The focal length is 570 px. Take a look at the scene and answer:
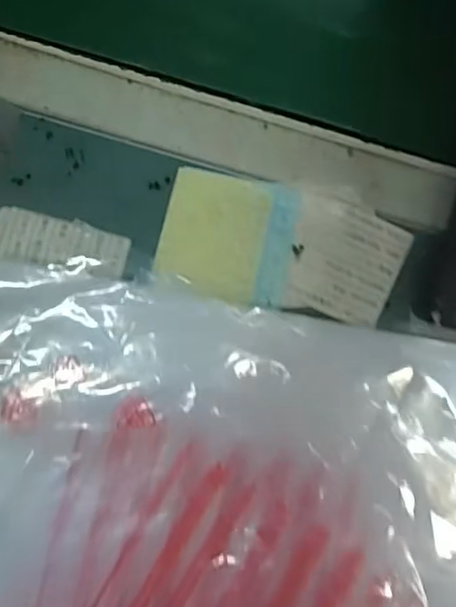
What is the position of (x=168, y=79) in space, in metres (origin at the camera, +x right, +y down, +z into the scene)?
(-0.035, -0.134, 0.327)

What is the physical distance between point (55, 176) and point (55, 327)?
0.287 ft

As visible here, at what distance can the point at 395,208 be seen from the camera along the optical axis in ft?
1.124

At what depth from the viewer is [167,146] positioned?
32.9 cm

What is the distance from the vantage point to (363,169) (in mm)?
340

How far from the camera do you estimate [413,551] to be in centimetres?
35.6

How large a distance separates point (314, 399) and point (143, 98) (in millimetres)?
206

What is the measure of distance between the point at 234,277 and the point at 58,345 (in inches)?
4.27

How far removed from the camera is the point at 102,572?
34.5 centimetres

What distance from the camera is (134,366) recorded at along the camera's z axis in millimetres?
332

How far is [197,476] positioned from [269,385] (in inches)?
2.62

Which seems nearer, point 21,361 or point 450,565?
point 21,361

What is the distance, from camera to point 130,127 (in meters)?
0.326

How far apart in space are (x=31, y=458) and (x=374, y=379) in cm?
20.4

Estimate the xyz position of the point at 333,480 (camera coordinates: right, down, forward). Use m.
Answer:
(0.062, 0.102, 0.353)

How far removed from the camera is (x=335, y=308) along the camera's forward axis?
0.350m

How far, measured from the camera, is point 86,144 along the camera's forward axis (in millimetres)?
326

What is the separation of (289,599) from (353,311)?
0.169m

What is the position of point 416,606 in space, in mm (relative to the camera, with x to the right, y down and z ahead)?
(109, 174, 359)
